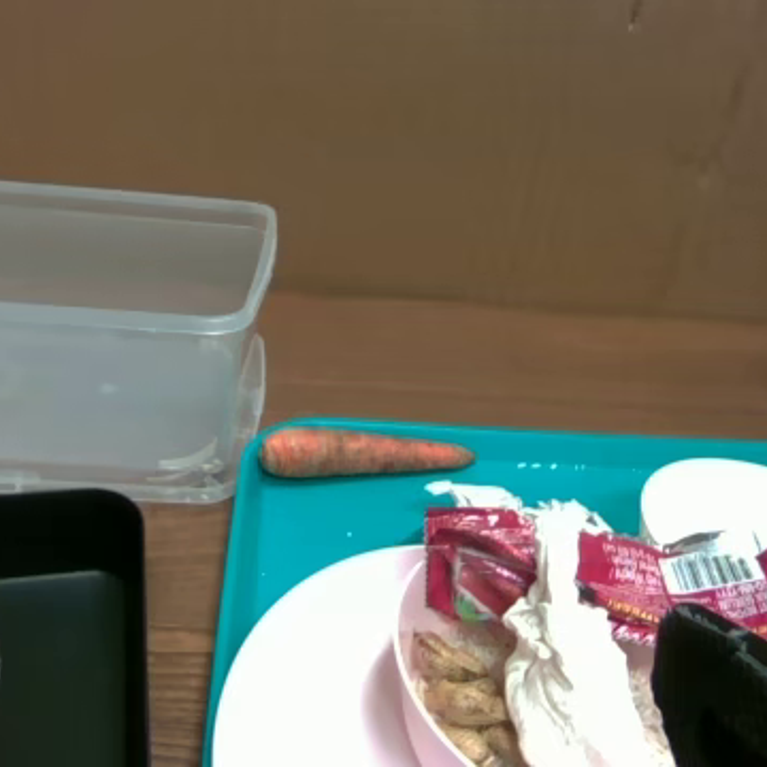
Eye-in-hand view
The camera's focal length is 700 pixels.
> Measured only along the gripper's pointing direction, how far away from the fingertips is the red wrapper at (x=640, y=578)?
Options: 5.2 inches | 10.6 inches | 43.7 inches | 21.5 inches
5.2 inches
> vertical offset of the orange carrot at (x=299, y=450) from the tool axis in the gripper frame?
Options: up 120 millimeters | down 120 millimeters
down 120 millimeters
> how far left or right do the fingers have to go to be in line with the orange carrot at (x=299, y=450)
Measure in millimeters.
Left 15 millimeters
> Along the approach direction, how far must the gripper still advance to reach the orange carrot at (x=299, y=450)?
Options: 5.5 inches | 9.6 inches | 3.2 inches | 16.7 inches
9.6 inches
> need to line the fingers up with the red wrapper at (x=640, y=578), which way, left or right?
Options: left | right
right
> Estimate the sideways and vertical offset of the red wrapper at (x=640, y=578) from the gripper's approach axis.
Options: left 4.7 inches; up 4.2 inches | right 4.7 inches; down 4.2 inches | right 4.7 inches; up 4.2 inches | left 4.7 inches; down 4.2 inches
right 4.7 inches; down 4.2 inches
